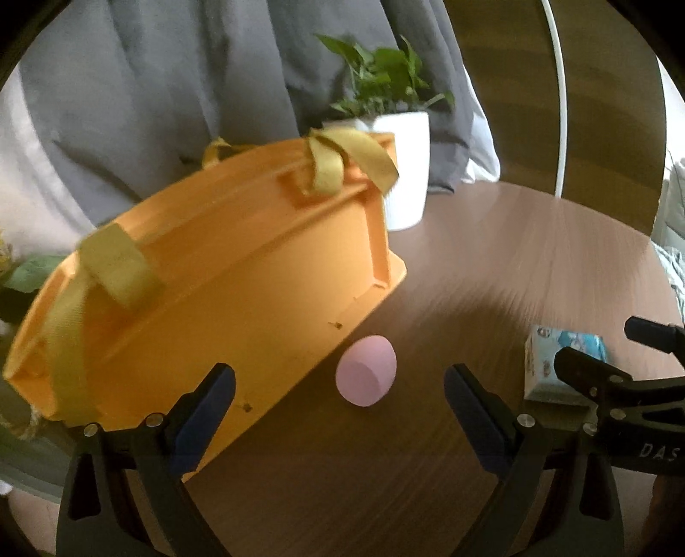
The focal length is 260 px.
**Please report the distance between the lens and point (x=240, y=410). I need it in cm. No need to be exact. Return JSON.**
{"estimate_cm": 16}

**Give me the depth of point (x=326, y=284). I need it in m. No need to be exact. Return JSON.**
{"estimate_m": 0.19}

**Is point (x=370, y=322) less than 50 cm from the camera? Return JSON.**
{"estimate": true}

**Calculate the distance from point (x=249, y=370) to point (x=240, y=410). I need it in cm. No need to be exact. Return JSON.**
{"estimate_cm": 3}

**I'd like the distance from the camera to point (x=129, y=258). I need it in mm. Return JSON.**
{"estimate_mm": 73}

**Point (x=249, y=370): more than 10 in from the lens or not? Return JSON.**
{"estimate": false}

